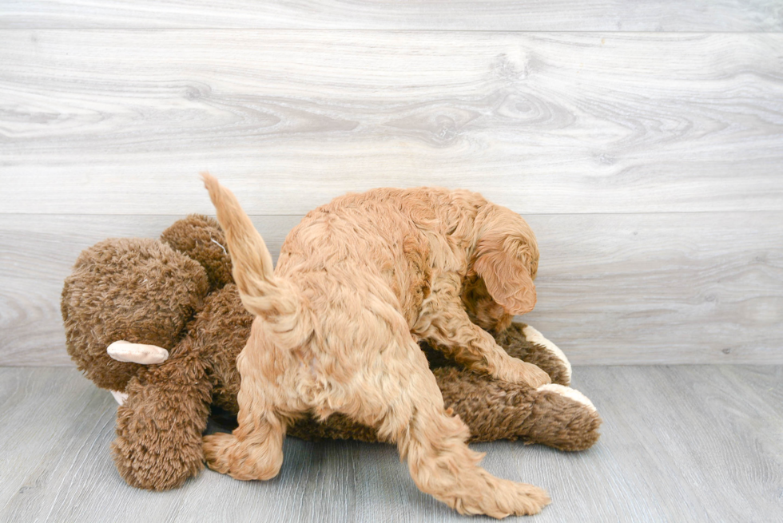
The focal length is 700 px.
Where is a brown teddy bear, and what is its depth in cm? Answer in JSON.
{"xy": [197, 346], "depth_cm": 72.2}
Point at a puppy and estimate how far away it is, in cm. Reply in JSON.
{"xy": [378, 331], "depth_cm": 61.1}
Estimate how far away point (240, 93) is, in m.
0.793
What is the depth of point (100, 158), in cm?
81.2
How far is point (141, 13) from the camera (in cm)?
77.4
